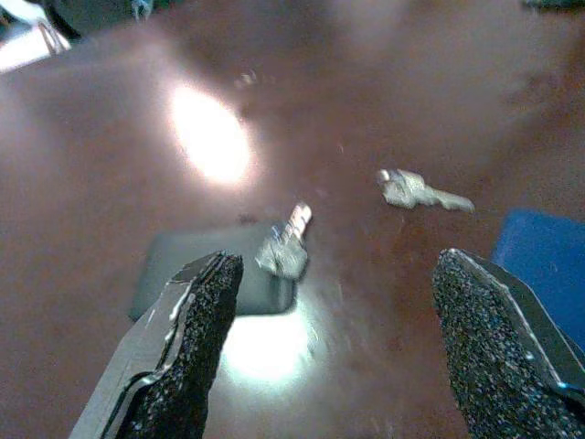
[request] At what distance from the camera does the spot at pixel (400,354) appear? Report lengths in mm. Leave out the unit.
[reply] 181
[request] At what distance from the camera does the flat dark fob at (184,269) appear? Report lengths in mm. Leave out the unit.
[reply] 93
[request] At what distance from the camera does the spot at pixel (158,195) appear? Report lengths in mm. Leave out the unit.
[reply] 289
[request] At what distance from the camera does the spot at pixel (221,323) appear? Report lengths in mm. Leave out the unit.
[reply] 93
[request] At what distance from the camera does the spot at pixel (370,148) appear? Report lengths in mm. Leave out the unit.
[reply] 272
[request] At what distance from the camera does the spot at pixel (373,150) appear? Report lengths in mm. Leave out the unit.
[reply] 270
